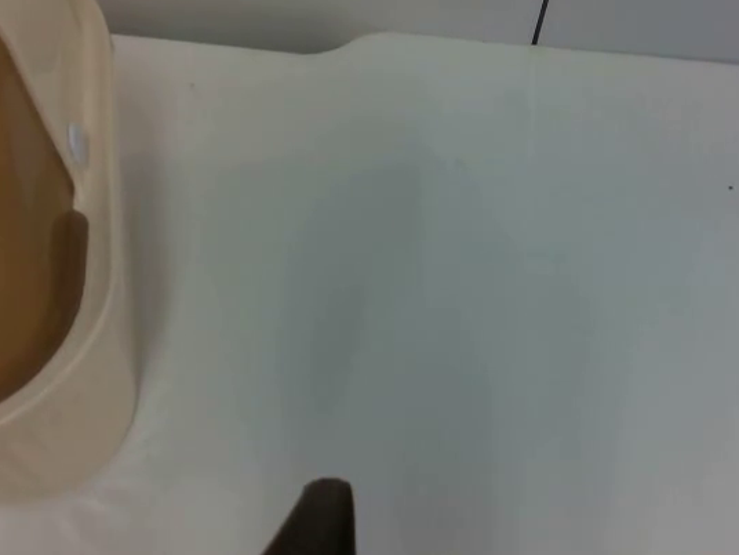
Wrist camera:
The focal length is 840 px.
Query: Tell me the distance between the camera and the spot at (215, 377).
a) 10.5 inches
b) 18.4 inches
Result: b) 18.4 inches
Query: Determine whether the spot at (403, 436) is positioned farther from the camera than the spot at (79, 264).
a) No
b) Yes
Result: b) Yes
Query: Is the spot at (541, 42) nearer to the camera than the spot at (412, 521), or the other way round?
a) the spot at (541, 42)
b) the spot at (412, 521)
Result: b) the spot at (412, 521)
